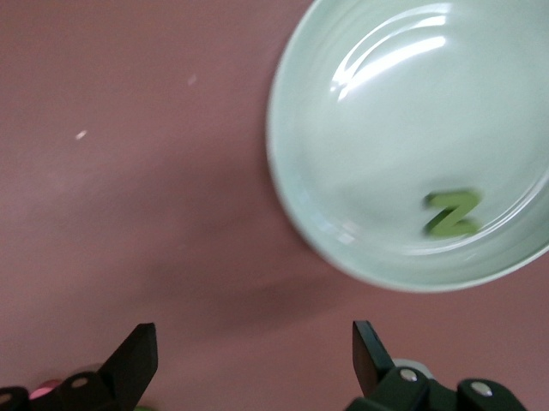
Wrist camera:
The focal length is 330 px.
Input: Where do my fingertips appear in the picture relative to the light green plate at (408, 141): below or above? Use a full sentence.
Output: In the picture, the fingertips are below the light green plate at (408, 141).
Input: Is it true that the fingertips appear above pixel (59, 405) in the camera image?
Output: Yes.
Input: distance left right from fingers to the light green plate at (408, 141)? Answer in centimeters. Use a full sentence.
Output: Laterally, the light green plate at (408, 141) lies away from the gripper tips by 9 cm right.
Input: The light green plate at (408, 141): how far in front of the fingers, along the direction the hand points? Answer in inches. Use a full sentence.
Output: The axial distance from the jaws to the light green plate at (408, 141) is 2 in.
